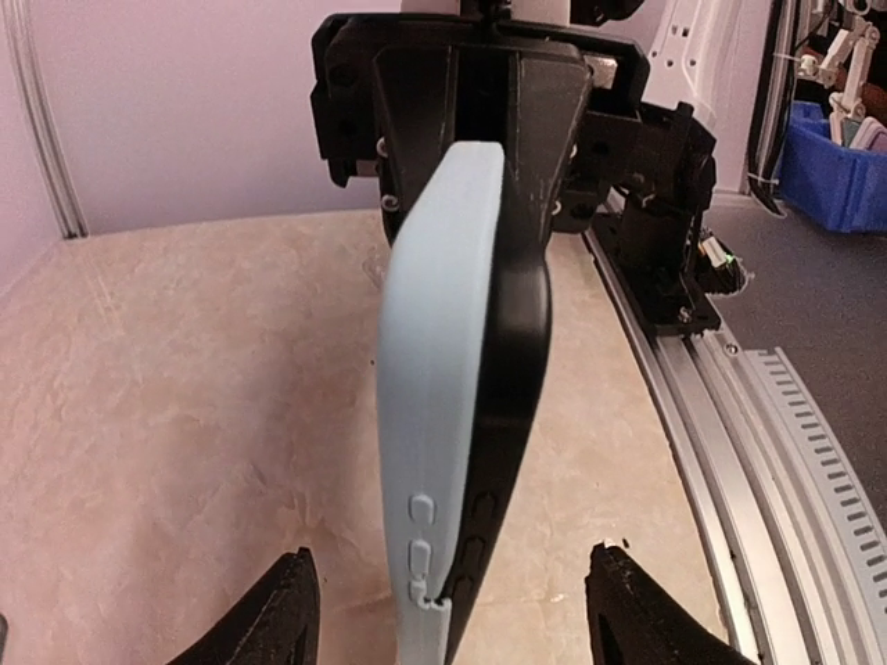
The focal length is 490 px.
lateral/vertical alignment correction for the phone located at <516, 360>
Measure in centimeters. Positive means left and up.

(-0.6, 6.2)

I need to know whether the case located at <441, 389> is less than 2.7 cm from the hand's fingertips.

No.

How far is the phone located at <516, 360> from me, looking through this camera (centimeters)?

5.1

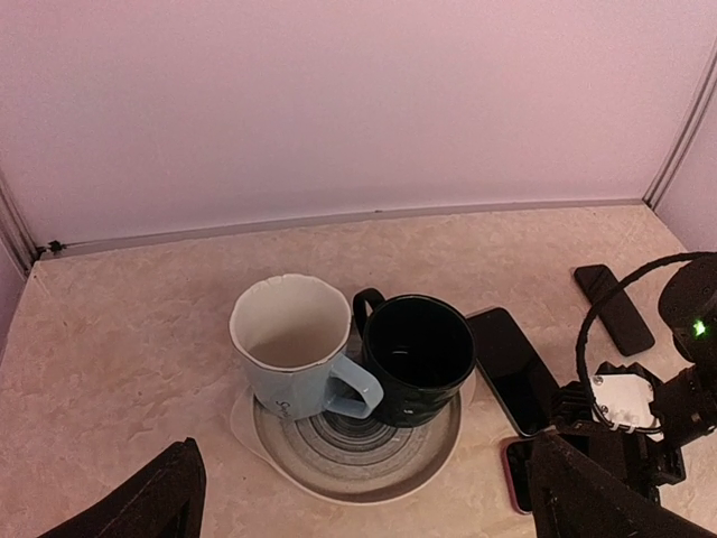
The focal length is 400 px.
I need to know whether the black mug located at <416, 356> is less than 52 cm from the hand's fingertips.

Yes.

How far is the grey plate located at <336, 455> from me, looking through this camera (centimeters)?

30.6

